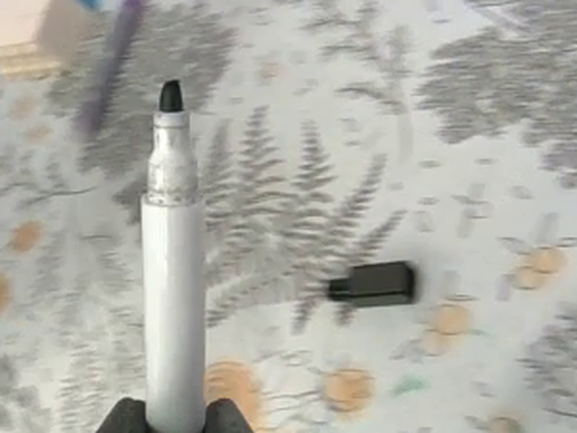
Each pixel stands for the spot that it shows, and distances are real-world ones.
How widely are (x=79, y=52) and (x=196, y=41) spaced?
0.090 meters

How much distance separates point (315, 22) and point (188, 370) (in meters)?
0.295

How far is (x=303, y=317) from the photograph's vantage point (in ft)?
1.069

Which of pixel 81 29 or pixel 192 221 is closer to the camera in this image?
pixel 192 221

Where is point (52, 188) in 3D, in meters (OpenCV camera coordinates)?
(-0.129, -0.015, 0.445)

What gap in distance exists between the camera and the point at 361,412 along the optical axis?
0.970 feet

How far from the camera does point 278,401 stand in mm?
315

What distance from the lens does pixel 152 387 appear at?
0.395 ft

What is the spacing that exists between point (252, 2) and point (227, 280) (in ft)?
0.482

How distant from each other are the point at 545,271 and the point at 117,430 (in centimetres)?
20.0

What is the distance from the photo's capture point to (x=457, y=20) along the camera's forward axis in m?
0.350

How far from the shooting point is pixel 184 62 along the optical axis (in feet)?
1.407

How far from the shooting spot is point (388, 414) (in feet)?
0.952

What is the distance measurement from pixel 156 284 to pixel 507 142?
22.3cm

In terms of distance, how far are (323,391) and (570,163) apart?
11.6cm

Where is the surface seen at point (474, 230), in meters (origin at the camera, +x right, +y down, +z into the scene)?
(0.064, 0.006, 0.305)

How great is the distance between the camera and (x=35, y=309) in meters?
0.411

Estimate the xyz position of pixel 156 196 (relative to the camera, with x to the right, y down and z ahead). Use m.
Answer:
(-0.018, -0.003, 0.113)

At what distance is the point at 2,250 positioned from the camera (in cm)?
44.6
